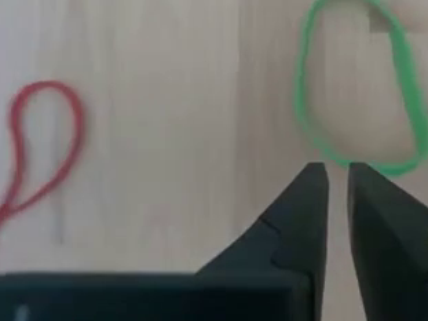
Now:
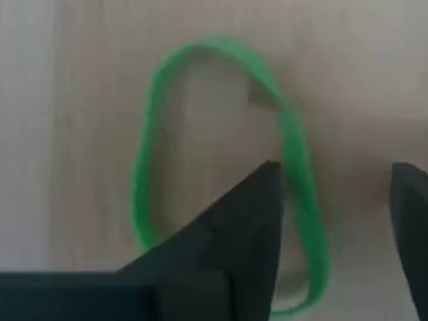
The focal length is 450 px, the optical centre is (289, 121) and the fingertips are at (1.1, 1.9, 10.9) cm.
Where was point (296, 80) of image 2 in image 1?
[402, 11]
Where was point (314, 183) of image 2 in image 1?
[418, 83]
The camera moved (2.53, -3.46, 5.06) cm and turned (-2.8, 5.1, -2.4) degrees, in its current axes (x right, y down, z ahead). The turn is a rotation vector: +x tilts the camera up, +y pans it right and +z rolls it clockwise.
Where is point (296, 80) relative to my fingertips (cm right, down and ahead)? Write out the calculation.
In image 1: (402, 11)
Lens distortion: small
With the camera's turn undone = (402, 11) rotated by (2.8, -5.1, 2.4) degrees = (366, -6)
Disparity in y = -6 - 80 = -86 px
Pixels from centre = -6 - 121 = -127 px
Depth = (focal length * move down - pixels from centre * move ahead) / disparity = (450 * (-3.46) - (-127) * 5.06) / (-86) = (-1557 - (-642.62)) / (-86) = -914.38 / (-86) = 10.6 cm
Right of the camera = (x - centre x) * depth / focal length = (296 - 289) * 10.6 / 450 = 0.2 cm
Down from the camera = (y - centre y) * depth / focal length = (80 - 121) * 10.6 / 450 = -1.0 cm
From the fingertips = (right, down, depth) - fingertips = (0.2, -1.0, 10.6) - (1.1, 1.9, 10.9) = (-0.9, -2.9, -0.3) cm
Would the fingertips close on that exact spot? no
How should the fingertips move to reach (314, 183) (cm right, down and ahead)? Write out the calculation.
In image 1: (418, 83)
Lens distortion: small
With the camera's turn undone = (418, 83) rotated by (2.8, -5.1, 2.4) degrees = (378, 66)
Disparity in y = 66 - 183 = -117 px
Pixels from centre = 66 - 121 = -55 px
Depth = (focal length * move down - pixels from centre * move ahead) / disparity = (450 * (-3.46) - (-55) * 5.06) / (-117) = (-1557 - (-278.3)) / (-117) = -1278.7 / (-117) = 10.9 cm
Right of the camera = (x - centre x) * depth / focal length = (314 - 289) * 10.9 / 450 = 0.6 cm
Down from the camera = (y - centre y) * depth / focal length = (183 - 121) * 10.9 / 450 = 1.5 cm
From the fingertips = (right, down, depth) - fingertips = (0.6, 1.5, 10.9) - (1.1, 1.9, 10.9) = (-0.5, -0.4, 0.0) cm
Would the fingertips close on that exact spot? yes
